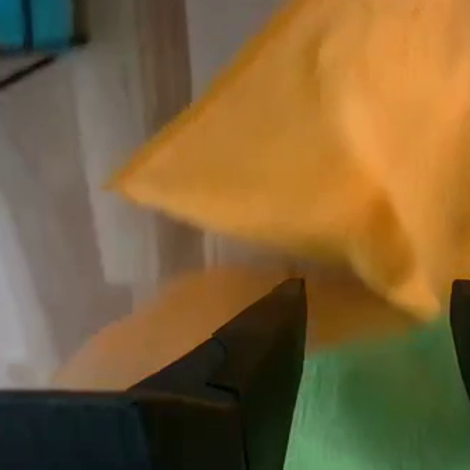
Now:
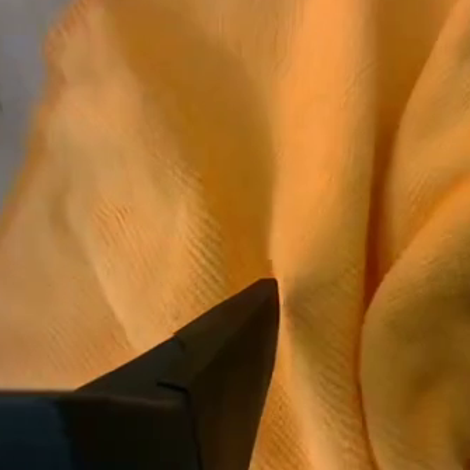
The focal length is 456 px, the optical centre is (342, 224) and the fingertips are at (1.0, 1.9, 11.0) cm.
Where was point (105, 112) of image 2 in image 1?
out of view
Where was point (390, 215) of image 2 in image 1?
out of view
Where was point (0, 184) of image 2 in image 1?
[256, 9]
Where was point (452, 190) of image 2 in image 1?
out of view
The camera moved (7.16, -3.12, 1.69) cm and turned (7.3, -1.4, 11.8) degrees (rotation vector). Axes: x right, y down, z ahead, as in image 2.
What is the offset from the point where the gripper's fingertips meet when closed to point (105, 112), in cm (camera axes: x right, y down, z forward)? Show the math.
Same point in image 1: out of view, so can't triangulate
Estimated depth ≈ 12.1 cm
Right of the camera = (x − centre x) × depth / focal length = (105 − 342) × 12.1 / 456 = -6.3 cm
Down from the camera = (y − centre y) × depth / focal length = (112 − 224) × 12.1 / 456 = -3.0 cm
Offset = (right, down, depth) − fingertips = (-6.3, -3.0, 12.1) − (1.0, 1.9, 11.0) = (-7.3, -4.9, 1.1) cm
Between the fingers? no
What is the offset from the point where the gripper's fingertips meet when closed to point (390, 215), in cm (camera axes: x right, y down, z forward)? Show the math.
Same point in image 1: out of view, so can't triangulate
Estimated depth ≈ 11.7 cm
Right of the camera = (x − centre x) × depth / focal length = (390 − 342) × 11.7 / 456 = 1.2 cm
Down from the camera = (y − centre y) × depth / focal length = (215 − 224) × 11.7 / 456 = -0.2 cm
Offset = (right, down, depth) − fingertips = (1.2, -0.2, 11.7) − (1.0, 1.9, 11.0) = (0.2, -2.1, 0.7) cm
Between the fingers? maybe
